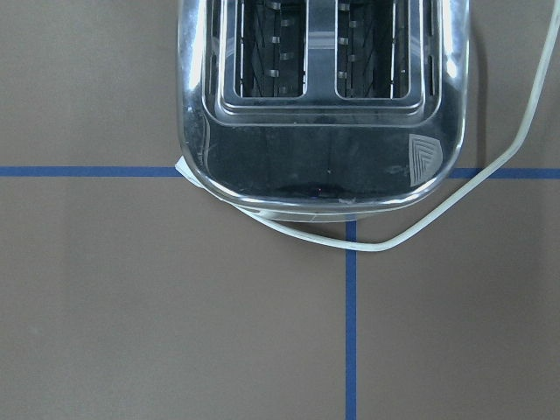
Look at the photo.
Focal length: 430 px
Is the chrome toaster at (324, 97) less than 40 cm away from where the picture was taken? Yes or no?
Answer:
yes
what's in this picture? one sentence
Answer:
A top-down view of a chrome two-slot toaster and a white cord on a grey-brown surface marked with blue lines.
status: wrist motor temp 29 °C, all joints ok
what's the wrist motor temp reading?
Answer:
29 °C
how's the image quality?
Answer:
A bit soft and grainy, but clear enough
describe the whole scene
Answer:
A shiny chrome toaster with two long slots sits at the top of the frame, seen from above. A white cord runs under it and curves up along the right side. The surface is plain grey-brown with blue lines, one running across and one running down from it.
